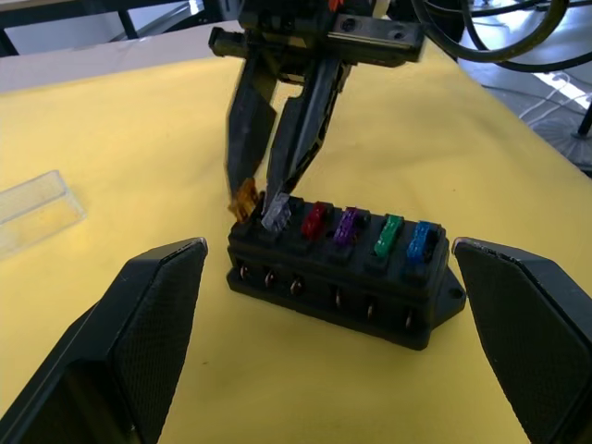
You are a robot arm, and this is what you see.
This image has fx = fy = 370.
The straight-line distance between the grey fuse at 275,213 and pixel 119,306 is 10 centimetres.
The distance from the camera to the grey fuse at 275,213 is 16 centimetres.
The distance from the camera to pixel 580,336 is 6 centimetres.
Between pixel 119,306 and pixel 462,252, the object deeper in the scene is pixel 462,252.
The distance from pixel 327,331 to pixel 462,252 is 8 centimetres.
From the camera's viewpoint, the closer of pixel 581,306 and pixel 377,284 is pixel 581,306.
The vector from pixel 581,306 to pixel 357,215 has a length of 10 centimetres.
